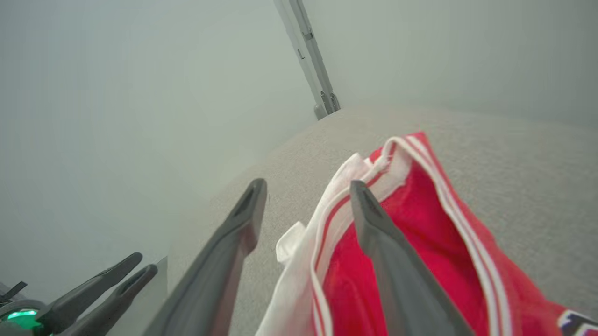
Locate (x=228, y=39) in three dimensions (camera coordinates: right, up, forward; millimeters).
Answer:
(-175, 319, 567)

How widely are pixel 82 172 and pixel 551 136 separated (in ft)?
2.81

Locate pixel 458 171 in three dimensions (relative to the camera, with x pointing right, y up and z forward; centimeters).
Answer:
(17.0, -0.4, 24.4)

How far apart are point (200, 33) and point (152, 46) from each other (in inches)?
4.44

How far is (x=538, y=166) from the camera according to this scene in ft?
0.70

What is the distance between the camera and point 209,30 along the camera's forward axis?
21.42 inches

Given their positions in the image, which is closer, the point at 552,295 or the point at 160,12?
the point at 552,295

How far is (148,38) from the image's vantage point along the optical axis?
502 millimetres

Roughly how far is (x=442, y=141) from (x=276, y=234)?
0.24 metres

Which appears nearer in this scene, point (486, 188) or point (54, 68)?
point (486, 188)

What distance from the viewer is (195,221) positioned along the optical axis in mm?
378

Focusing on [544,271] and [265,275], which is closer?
[544,271]

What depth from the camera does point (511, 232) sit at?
0.570ft

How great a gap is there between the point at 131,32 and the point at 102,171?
33.5 cm

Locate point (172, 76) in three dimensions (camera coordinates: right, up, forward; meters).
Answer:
(-0.304, 0.219, 0.544)

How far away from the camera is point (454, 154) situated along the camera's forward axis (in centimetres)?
26.8

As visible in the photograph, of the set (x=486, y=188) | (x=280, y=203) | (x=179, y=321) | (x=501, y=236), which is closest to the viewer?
(x=179, y=321)

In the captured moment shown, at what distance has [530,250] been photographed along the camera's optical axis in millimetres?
159

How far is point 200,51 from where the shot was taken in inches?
21.65

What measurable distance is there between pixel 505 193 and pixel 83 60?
74.8 centimetres

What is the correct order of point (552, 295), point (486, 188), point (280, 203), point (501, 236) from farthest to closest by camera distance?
point (280, 203)
point (486, 188)
point (501, 236)
point (552, 295)

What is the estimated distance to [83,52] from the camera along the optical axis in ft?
1.53

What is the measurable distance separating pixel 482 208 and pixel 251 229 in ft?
0.70
